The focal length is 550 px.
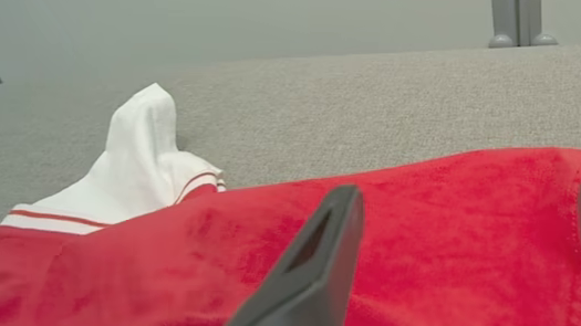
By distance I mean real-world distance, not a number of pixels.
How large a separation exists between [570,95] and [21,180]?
15.44 inches

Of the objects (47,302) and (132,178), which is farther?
(132,178)

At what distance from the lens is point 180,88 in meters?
0.529

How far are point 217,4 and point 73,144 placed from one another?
52.6cm

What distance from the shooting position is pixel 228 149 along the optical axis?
1.318 feet

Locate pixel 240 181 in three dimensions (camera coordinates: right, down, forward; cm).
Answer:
(-2.9, 1.2, 36.3)

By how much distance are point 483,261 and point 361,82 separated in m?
0.241

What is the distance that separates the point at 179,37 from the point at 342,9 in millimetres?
299

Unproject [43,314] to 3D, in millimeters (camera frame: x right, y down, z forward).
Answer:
(-101, 64, 267)

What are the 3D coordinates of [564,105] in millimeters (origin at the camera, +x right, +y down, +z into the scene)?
(183, -39, 339)

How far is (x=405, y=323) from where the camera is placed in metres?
0.226

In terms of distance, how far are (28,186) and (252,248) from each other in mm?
235

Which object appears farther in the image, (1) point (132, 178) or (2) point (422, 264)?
(1) point (132, 178)

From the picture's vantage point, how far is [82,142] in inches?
18.76

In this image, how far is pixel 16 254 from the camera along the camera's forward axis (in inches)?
13.38

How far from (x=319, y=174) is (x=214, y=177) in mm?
60

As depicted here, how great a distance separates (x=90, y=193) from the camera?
1.260 ft

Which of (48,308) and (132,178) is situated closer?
(48,308)

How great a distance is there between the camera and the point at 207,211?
0.272 m

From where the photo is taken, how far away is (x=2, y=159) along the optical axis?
48.8cm

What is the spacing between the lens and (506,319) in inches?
8.51
